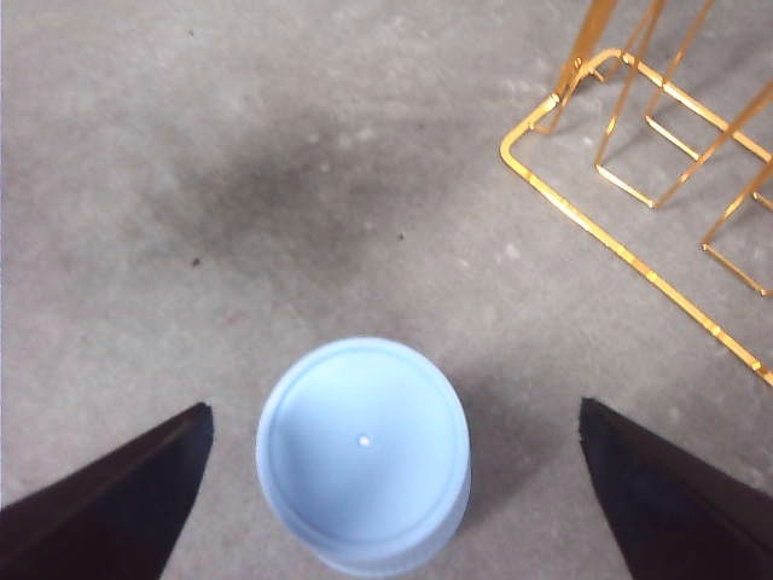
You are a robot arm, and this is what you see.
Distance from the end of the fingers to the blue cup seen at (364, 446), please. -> 61 millimeters
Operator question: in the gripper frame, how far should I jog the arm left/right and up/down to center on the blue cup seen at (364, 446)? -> left 11 millimeters, down 41 millimeters
